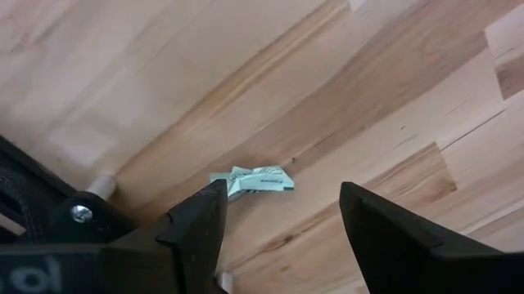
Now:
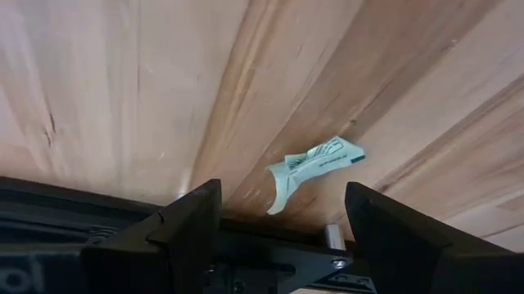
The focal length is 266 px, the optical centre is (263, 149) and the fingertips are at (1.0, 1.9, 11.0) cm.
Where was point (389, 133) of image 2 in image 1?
[314, 180]
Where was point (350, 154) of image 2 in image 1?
[285, 182]
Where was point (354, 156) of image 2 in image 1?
[287, 185]
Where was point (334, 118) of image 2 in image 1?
[281, 151]
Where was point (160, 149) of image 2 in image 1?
[127, 113]
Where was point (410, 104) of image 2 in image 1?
[333, 161]
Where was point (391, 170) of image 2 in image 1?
[301, 219]
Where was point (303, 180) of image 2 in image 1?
[245, 188]
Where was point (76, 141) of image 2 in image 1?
[46, 66]
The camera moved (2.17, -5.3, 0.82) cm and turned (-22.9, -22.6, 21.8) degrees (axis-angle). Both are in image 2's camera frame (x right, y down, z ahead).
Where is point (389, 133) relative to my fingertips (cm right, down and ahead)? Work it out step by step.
Match in image 1: (314, 180)
Lens distortion: small
Corrected for the turn = (314, 180) rotated by (22.9, 22.6, -21.8) degrees = (431, 17)
Parallax in y = 17 - 133 = -116 px
Pixels from centre = 17 - 149 = -132 px
Depth = (focal length * move down - pixels from centre * move ahead) / parallax = (266 * (-5.3) - (-132) * 0.82) / (-116) = (-1409.8 - (-108.24)) / (-116) = -1301.56 / (-116) = 11.2 cm
Right of the camera = (x - centre x) * depth / focal length = (389 - 263) * 11.2 / 266 = 5.3 cm
Down from the camera = (y - centre y) * depth / focal length = (133 - 149) * 11.2 / 266 = -0.7 cm
From the fingertips = (right, down, depth) - fingertips = (5.3, -0.7, 11.2) - (1.0, 1.9, 11.0) = (4.3, -2.6, 0.2) cm
If I closed now, would that point be between the fingertips? no
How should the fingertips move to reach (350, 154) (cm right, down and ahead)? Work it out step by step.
Match in image 1: (285, 182)
Lens distortion: small
Corrected for the turn = (285, 182) rotated by (22.9, 22.6, -21.8) degrees = (393, 37)
Parallax in y = 37 - 154 = -117 px
Pixels from centre = 37 - 149 = -112 px
Depth = (focal length * move down - pixels from centre * move ahead) / parallax = (266 * (-5.3) - (-112) * 0.82) / (-117) = (-1409.8 - (-91.84)) / (-117) = -1317.96 / (-117) = 11.3 cm
Right of the camera = (x - centre x) * depth / focal length = (350 - 263) * 11.3 / 266 = 3.7 cm
Down from the camera = (y - centre y) * depth / focal length = (154 - 149) * 11.3 / 266 = 0.2 cm
From the fingertips = (right, down, depth) - fingertips = (3.7, 0.2, 11.3) - (1.0, 1.9, 11.0) = (2.7, -1.7, 0.3) cm
If I closed now, would that point be between the fingertips? maybe
